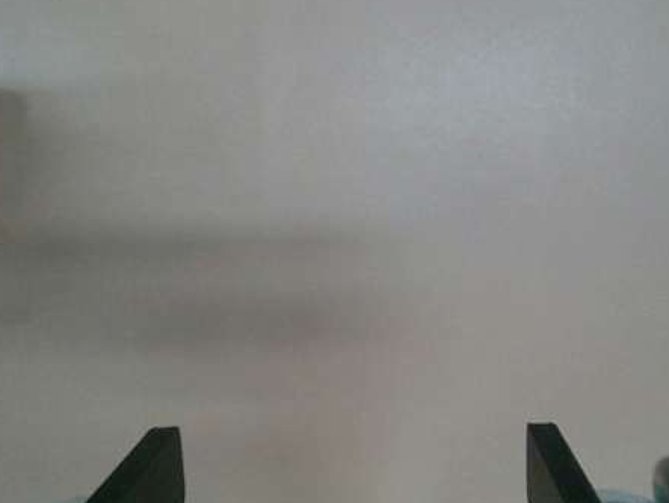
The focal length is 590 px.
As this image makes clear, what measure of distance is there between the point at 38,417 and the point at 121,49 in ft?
1.389

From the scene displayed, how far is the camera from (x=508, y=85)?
1.954 feet

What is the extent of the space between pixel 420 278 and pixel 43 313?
42.0 cm

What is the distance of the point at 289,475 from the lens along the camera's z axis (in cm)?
69.6

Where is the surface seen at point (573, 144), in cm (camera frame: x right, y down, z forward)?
(25.6, -11.5, 60.1)

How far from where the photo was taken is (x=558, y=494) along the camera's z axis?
4.63 inches

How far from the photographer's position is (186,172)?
0.641 metres

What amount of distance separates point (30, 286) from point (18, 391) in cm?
12.4

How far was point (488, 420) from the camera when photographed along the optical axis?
2.179 feet

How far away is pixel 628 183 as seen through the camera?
60.3 centimetres

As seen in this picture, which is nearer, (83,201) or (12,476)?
(83,201)

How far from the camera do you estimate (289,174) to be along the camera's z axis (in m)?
0.632

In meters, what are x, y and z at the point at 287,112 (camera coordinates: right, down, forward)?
(-0.049, -0.147, 0.620)

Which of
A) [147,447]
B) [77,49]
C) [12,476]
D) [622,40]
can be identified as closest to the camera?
[147,447]

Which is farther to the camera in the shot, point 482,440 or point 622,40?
point 482,440

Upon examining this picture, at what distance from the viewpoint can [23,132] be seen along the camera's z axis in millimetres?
647

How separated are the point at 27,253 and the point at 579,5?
649 millimetres

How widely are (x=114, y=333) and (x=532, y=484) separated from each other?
60.9cm

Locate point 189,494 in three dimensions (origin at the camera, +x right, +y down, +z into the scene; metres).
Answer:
(-0.166, 0.281, 0.708)

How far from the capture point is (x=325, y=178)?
630 mm

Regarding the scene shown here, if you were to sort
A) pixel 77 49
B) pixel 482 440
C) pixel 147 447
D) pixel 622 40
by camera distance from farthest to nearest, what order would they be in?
pixel 482 440, pixel 77 49, pixel 622 40, pixel 147 447

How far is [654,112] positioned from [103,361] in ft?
2.184
